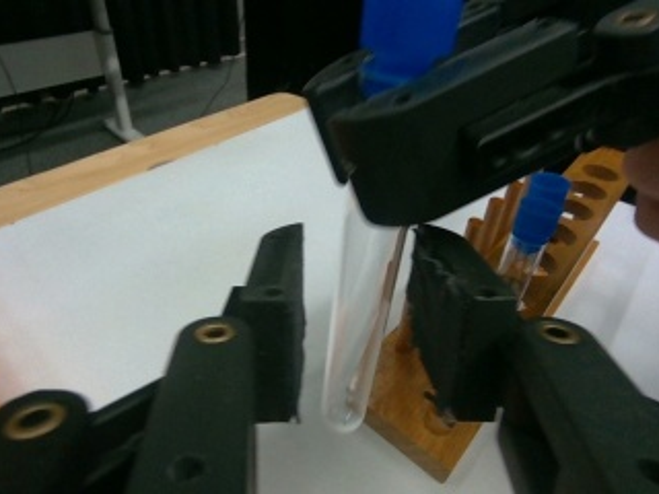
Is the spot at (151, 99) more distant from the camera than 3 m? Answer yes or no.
no
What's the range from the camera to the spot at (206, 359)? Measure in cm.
6.6
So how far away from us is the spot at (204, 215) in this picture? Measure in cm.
36.5
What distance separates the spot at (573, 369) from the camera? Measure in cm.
6.3
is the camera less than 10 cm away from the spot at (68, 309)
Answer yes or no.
no
